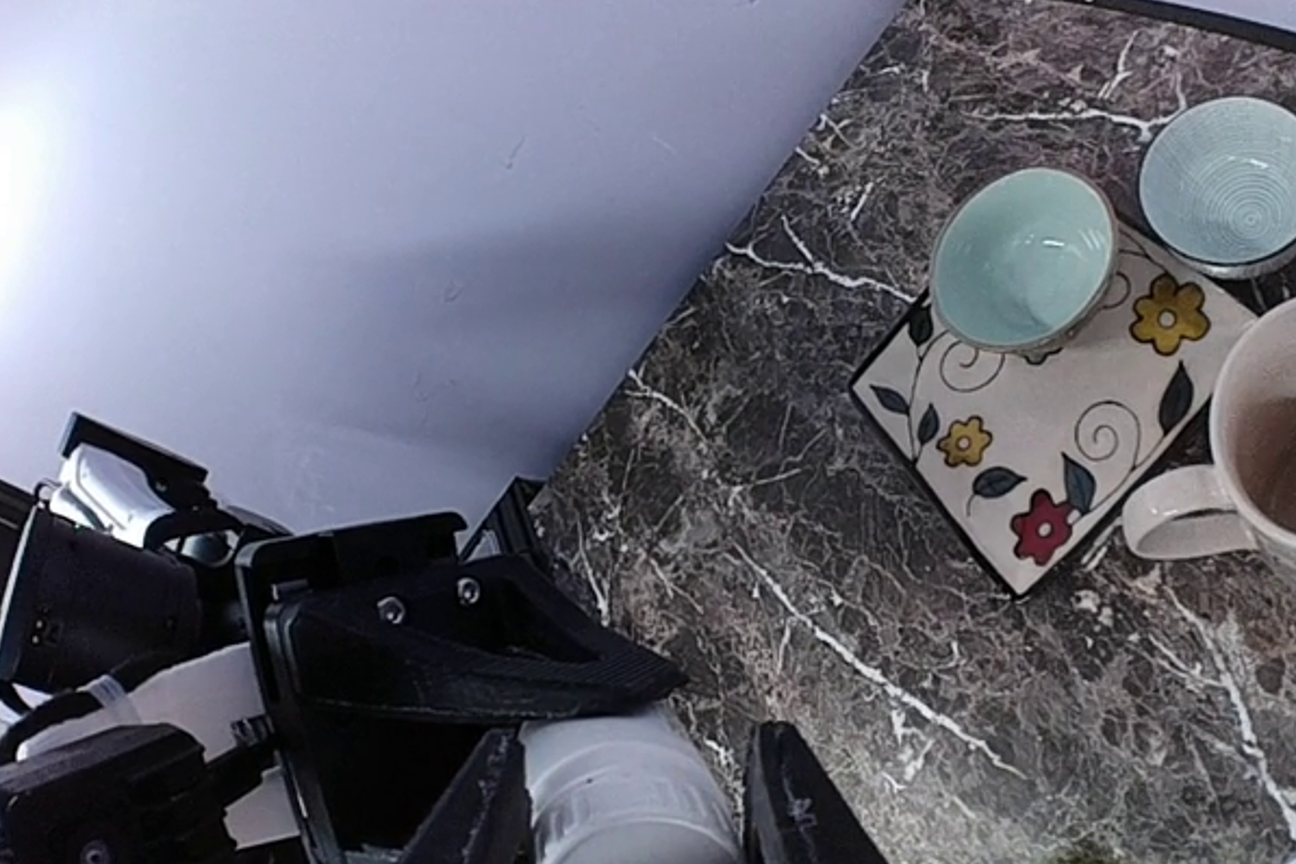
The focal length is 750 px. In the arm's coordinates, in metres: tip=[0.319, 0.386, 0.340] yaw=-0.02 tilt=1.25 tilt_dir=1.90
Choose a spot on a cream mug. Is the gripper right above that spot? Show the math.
Cream mug: pixel (1275, 487)
Where the gripper would land: (637, 759)
Offset right in the image ~ 0.113 m
Offset up in the image ~ 0.101 m
Image right, in the arm's axes = (cos(yaw), sin(yaw)) = (cos(-0.02), sin(-0.02)) = (1.000, -0.020)
Image up, in the arm's axes = (-sin(yaw), cos(yaw)) = (0.020, 1.000)
Move = offset right * image right + offset up * image up = 0.113 * (1.000, -0.020) + 0.101 * (0.020, 1.000) = (0.115, 0.099) m
New position = tip + move = (0.319, 0.386) + (0.115, 0.099) = (0.434, 0.485) m
Distance to move = sqrt(0.115**2 + 0.099**2) = 0.152 m
Lined up (within 0.02 m)? 0.152 >= 0.02, so no
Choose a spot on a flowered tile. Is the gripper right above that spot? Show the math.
Flowered tile: pixel (1030, 446)
Where the gripper would land: (637, 759)
Offset right in the image ~ -0.007 m (as if seen from straight overhead; perspective puts the point's pixel right of the landing spot)
Offset up in the image ~ 0.192 m
Image right, in the arm's axes = (cos(yaw), sin(yaw)) = (cos(-0.02), sin(-0.02)) = (1.000, -0.020)
Image up, in the arm's axes = (-sin(yaw), cos(yaw)) = (0.020, 1.000)
Move = offset right * image right + offset up * image up = -0.007 * (1.000, -0.020) + 0.192 * (0.020, 1.000) = (-0.003, 0.192) m
New position = tip + move = (0.319, 0.386) + (-0.003, 0.192) = (0.316, 0.578) m
Distance to move = sqrt((-0.003)**2 + 0.192**2) = 0.192 m
Lined up (within 0.02 m)? 0.192 >= 0.02, so no
